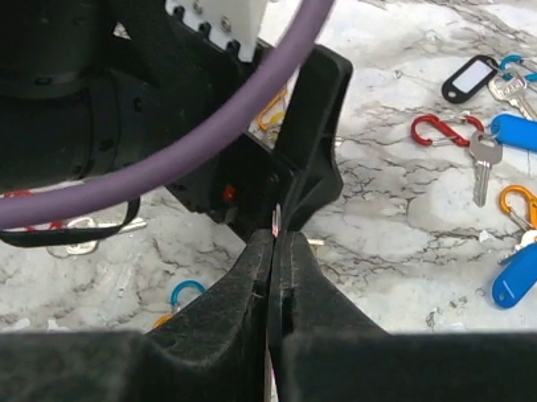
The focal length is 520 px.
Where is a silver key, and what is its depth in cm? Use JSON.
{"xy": [486, 148], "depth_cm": 35.6}
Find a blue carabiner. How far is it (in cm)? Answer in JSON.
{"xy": [515, 58], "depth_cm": 38.5}
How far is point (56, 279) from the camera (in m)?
0.331
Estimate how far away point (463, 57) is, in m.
0.391
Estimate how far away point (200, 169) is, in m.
0.242
